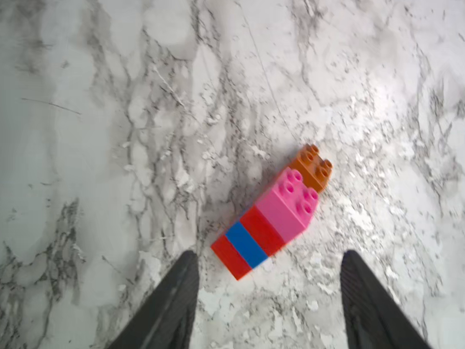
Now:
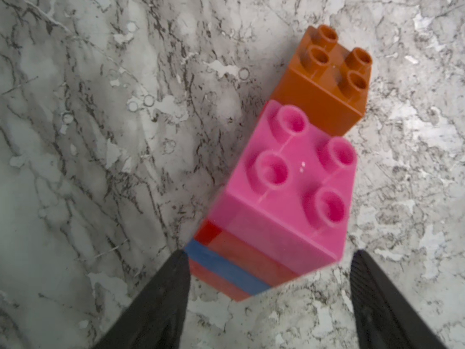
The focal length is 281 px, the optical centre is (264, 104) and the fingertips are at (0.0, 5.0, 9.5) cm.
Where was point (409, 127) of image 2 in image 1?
[346, 210]
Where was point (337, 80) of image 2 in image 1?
[315, 170]
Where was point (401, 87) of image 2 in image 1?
[345, 187]
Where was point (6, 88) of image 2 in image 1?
[141, 126]
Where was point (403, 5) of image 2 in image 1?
[351, 146]
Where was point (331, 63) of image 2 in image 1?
[314, 162]
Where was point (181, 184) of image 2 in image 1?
[216, 208]
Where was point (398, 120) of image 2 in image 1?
[341, 205]
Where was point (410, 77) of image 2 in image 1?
[350, 183]
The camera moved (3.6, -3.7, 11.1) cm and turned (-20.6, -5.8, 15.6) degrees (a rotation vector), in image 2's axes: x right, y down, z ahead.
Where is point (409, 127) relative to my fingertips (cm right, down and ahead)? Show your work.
In image 1: (346, 210)
Lens distortion: small, but non-square pixels can throw off triangulation
Estimated depth ≈ 13.1 cm
Right of the camera = (x - centre x) · depth / focal length = (409 - 264) · 13.1 / 281 = 6.8 cm
Down from the camera = (y - centre y) · depth / focal length = (127 - 104) · 13.1 / 281 = 1.1 cm
From the fingertips = (right, down, depth) - fingertips = (6.8, 1.1, 13.1) - (0.0, 5.0, 9.5) = (6.8, -3.9, 3.6) cm
Would closing now pinch that exact spot? no
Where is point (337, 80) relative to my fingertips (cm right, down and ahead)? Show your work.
In image 1: (315, 170)
Lens distortion: small, but non-square pixels can throw off triangulation
Estimated depth ≈ 10.0 cm
Right of the camera = (x - centre x) · depth / focal length = (337 - 264) · 10.0 / 281 = 2.6 cm
Down from the camera = (y - centre y) · depth / focal length = (80 - 104) · 10.0 / 281 = -0.9 cm
From the fingertips = (right, down, depth) - fingertips = (2.6, -0.9, 10.0) - (0.0, 5.0, 9.5) = (2.6, -5.9, 0.5) cm
Would closing now pinch that exact spot? no
